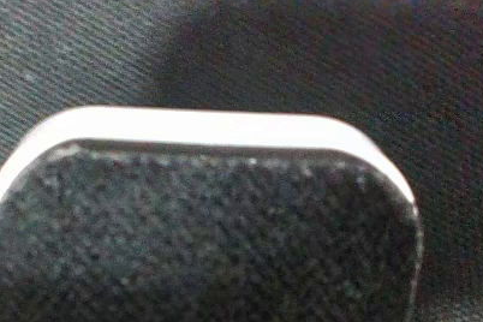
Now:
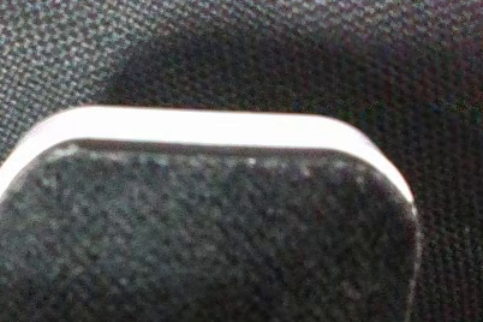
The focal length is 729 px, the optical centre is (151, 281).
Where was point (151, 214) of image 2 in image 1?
moved
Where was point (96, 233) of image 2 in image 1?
moved
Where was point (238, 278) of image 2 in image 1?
moved
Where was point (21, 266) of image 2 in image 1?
moved
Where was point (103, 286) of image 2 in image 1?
moved
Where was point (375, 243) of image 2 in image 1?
on the gripper
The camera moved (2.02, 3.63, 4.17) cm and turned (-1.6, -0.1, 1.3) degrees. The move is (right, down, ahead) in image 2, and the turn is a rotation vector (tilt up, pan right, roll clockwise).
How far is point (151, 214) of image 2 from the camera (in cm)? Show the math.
Match in image 1: it moved, so can't triangulate
Depth by eye ≈ 9.1 cm
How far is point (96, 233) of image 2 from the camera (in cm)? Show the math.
Match in image 1: it moved, so can't triangulate
Depth by eye ≈ 9.1 cm
